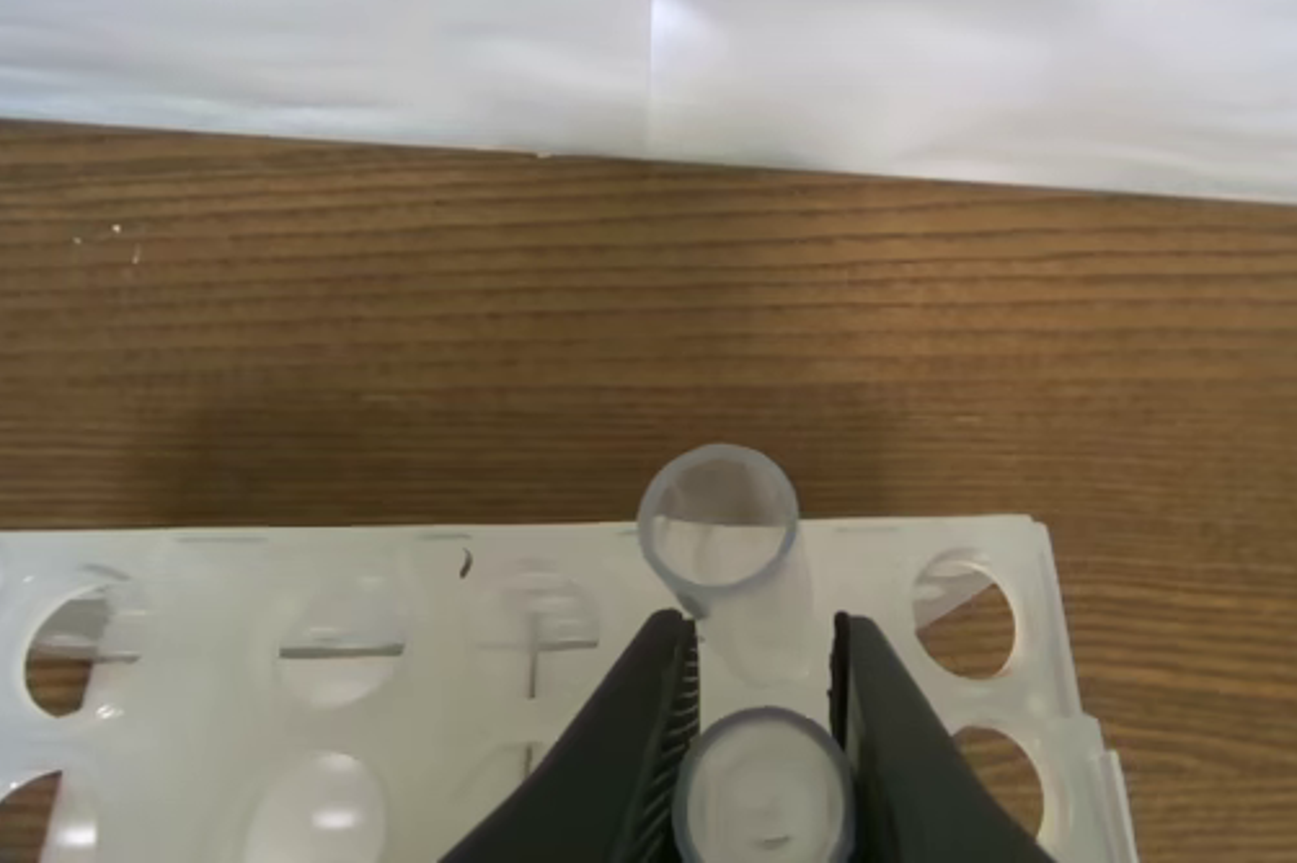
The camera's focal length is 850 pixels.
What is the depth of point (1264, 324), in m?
0.273
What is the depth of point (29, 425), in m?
0.212
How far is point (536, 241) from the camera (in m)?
0.254
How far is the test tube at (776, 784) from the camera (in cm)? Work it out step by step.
Physical size ≈ 1.6 cm
Edges: (678, 784), (851, 784)
Size in the image = 851 - 678 = 173 px
Depth = focal length × physical size / size in the image = 850 × 1.6 / 173 = 7.9 cm
